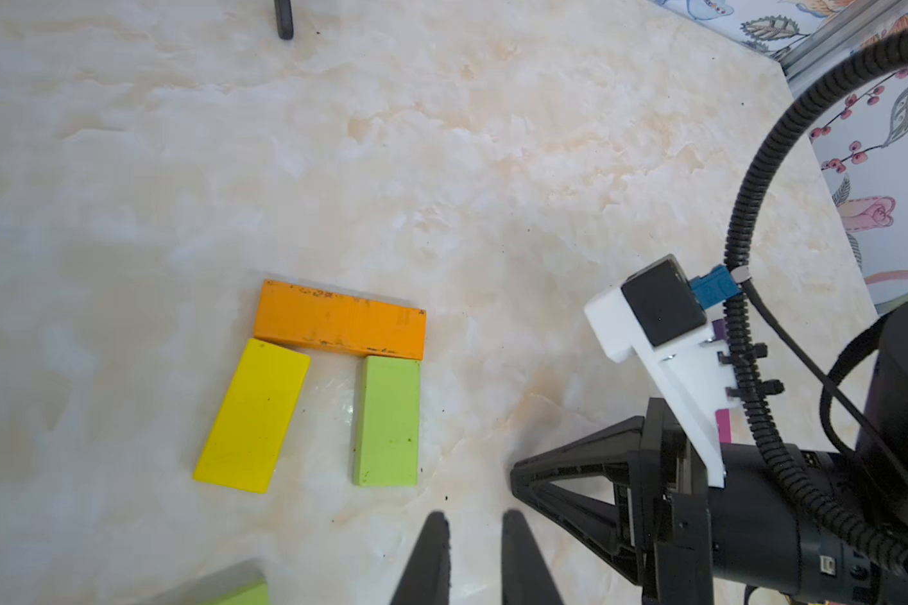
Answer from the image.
Under 28 cm from my fingertips to the yellow block near [253, 416]? (yes/no) yes
The lime green block near [387, 422] — how far ahead of the fingertips along the approach axis? Reply in plain English. Along the gripper's pointing direction, the lime green block near [387, 422] lies ahead of the fingertips by 10.7 cm.
Euclidean distance, fingertips → the orange block near [341, 320]? Reply in plain English. Distance from the claw tips to the orange block near [341, 320] is estimated at 15.4 cm.
Relative to the gripper, how far over to the left or right is the lime green block near [387, 422]? Reply in plain English. To be in line with the lime green block near [387, 422], the fingertips should slide 4.6 cm left.
